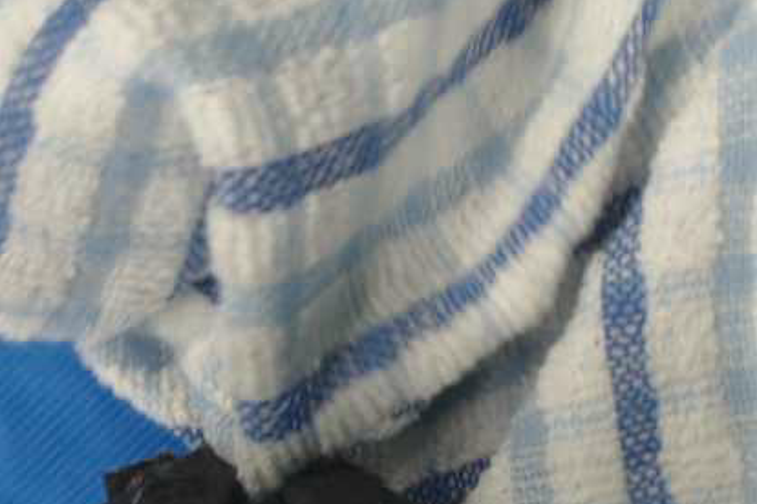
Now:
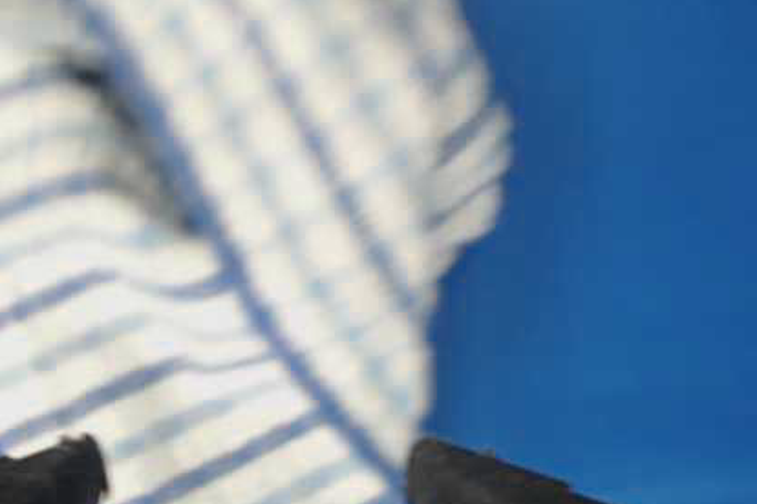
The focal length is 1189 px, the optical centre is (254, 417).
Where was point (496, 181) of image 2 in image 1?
out of view
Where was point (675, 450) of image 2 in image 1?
out of view
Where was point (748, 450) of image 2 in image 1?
out of view
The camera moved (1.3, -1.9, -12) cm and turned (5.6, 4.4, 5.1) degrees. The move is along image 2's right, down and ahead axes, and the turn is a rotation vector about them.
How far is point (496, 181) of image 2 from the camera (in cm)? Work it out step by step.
In image 1: out of view, so can't triangulate
Depth by eye ≈ 29.1 cm
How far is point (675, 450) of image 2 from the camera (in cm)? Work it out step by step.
In image 1: out of view, so can't triangulate
Depth by eye ≈ 30.1 cm
